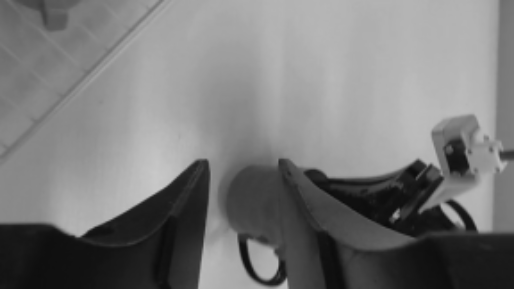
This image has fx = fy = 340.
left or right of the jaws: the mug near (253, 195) right
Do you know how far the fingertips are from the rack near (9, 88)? around 24 centimetres
